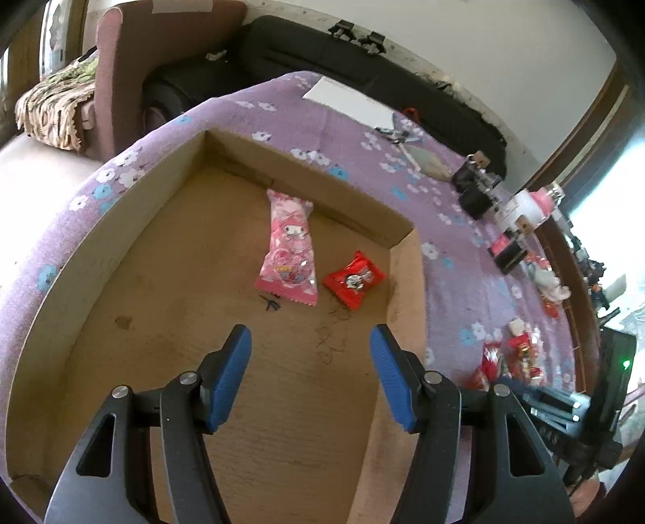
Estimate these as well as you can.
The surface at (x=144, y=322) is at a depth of 116 millimeters.
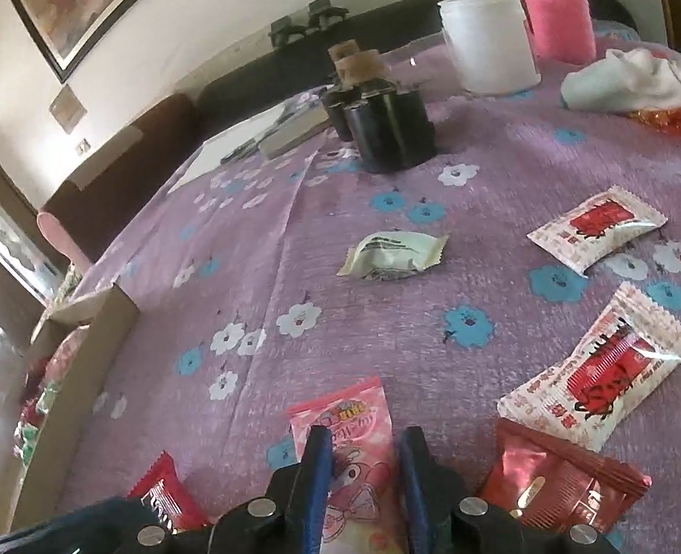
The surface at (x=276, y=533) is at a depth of 66 millimeters.
